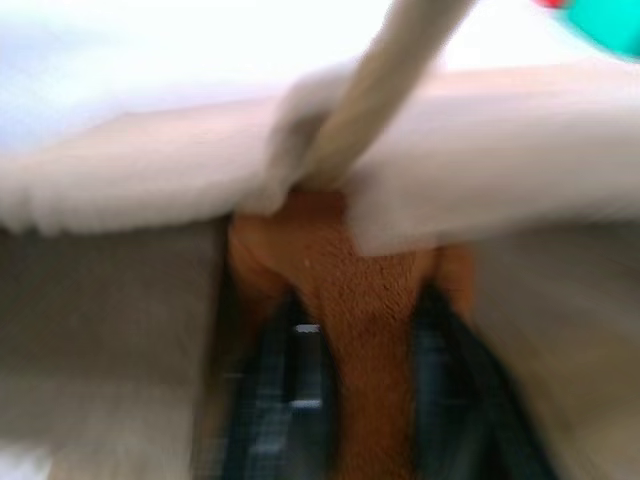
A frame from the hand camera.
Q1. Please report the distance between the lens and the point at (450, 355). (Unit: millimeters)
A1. About 74 millimetres from the camera.

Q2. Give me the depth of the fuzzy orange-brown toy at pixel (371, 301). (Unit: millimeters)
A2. I'd estimate 84 millimetres.

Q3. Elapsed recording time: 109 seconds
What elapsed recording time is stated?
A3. The stated elapsed recording time is 109 seconds.

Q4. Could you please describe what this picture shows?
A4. The picture is a blurred close view of a fuzzy orange-brown object between dark gripper fingers, with a pale, fabric-like edge and a beige cord-like strip above it.

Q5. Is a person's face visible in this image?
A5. No, there is none.

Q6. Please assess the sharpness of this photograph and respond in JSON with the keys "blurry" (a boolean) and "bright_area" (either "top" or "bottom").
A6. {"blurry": true, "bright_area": "top"}

